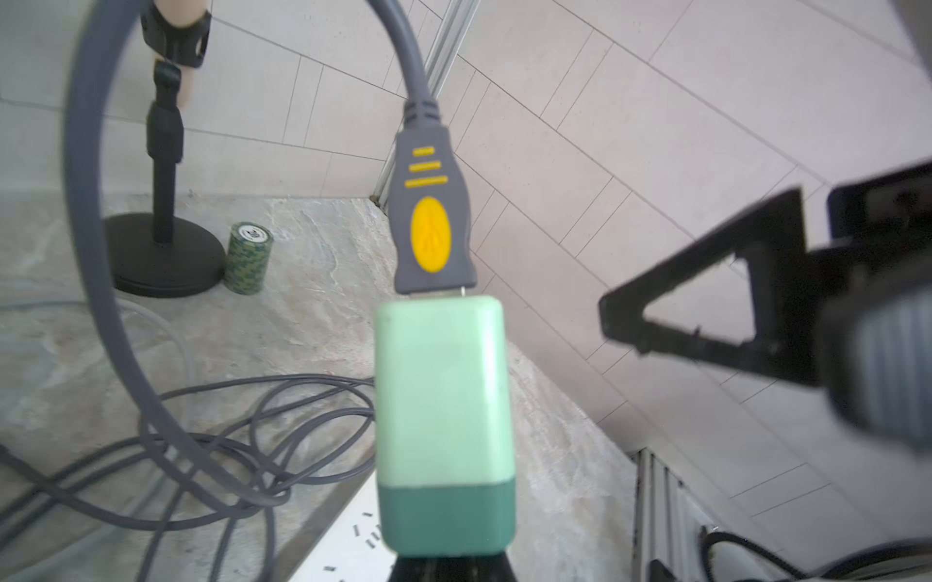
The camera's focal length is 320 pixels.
Given the green roll and the white power strip, the farther one from the lens is the green roll.
The longest measurement of the green roll is around 2.9 inches.
